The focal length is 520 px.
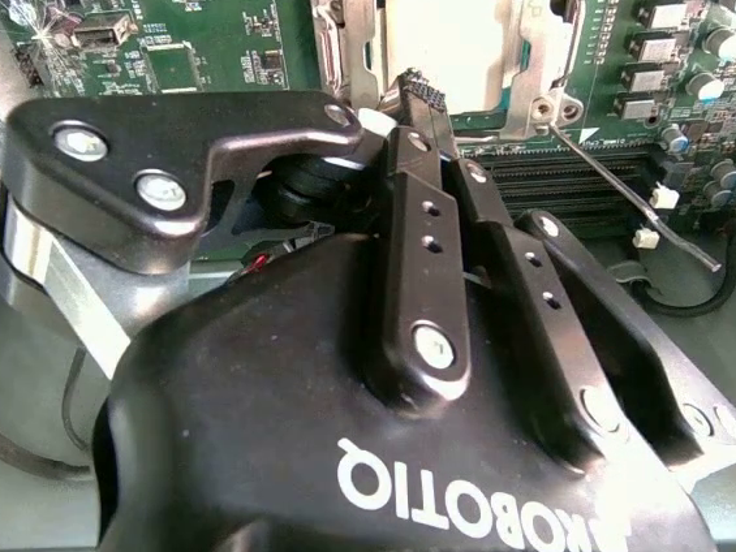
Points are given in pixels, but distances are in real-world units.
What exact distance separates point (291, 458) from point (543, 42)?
15.0 centimetres

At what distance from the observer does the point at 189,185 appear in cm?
7.1

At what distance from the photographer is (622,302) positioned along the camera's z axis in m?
0.10

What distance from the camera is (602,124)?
0.19 meters

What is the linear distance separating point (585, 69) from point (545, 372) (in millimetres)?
148

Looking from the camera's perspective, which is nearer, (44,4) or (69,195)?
(69,195)

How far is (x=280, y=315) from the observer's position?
0.06 m

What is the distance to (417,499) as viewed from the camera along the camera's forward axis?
53 millimetres

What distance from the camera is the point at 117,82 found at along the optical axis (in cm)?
17.7

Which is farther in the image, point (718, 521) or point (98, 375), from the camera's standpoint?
point (98, 375)

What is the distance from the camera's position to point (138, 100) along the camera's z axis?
3.08 inches

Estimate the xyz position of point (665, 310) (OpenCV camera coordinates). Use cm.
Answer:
(11.7, 1.4, 20.5)

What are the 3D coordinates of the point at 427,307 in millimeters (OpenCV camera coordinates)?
(8, 4, 67)

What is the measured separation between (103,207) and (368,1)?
0.399 ft

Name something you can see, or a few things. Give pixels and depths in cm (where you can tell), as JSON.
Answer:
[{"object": "silver cpu cover", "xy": [334, 39], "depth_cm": 16.4}, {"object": "thin wire locking lever", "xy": [631, 198]}]

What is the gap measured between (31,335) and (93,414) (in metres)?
0.06

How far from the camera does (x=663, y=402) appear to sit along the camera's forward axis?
81 millimetres

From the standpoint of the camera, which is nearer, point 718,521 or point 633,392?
point 633,392
